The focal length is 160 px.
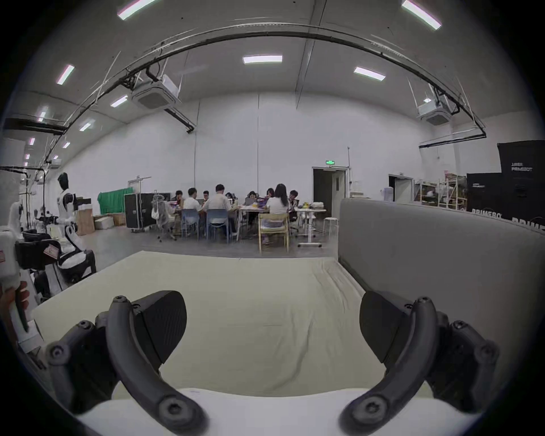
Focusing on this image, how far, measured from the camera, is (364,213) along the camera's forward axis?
2.775 ft

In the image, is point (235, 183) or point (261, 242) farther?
point (235, 183)

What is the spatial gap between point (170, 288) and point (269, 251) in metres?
2.24

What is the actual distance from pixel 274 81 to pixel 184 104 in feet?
13.07

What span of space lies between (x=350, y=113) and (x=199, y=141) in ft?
20.71

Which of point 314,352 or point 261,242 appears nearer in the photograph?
point 314,352

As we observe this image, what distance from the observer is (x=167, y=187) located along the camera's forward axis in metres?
5.79

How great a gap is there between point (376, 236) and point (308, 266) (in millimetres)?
572

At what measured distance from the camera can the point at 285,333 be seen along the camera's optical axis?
53.0cm

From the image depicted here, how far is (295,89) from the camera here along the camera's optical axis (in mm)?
5106

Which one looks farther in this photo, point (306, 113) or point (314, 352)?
point (306, 113)

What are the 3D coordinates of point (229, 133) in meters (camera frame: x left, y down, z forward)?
(1.630, -3.244, 5.532)

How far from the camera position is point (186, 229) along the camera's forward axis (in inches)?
143.65

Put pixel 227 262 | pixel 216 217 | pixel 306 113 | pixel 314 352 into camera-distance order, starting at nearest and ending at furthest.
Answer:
pixel 314 352
pixel 227 262
pixel 216 217
pixel 306 113

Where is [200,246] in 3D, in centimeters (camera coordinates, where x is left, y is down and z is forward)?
(147.9, 58.5, 311.1)

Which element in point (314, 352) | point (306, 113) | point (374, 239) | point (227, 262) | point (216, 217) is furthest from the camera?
point (306, 113)

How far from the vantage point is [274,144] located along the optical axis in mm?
5617

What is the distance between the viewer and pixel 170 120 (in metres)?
5.34

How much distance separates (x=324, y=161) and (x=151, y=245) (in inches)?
241.68

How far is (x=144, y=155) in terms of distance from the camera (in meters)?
5.52

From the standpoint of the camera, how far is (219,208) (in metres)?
3.08

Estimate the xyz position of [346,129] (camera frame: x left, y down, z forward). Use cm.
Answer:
(-300.9, -363.5, 549.0)

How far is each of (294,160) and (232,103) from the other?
3490 mm
